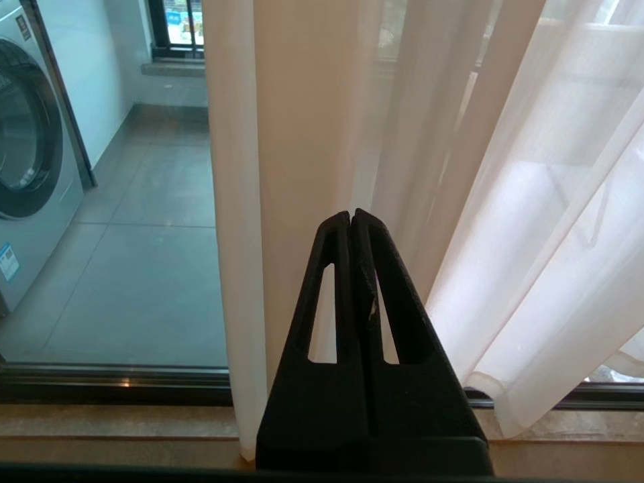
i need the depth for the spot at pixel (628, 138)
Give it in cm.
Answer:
52
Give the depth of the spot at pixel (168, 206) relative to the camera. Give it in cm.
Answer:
156
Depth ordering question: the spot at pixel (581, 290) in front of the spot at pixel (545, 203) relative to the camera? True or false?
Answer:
false
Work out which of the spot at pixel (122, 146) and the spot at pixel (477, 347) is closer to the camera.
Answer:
spot at pixel (477, 347)
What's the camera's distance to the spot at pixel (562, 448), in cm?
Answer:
104
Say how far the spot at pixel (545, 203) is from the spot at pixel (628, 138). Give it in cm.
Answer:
12
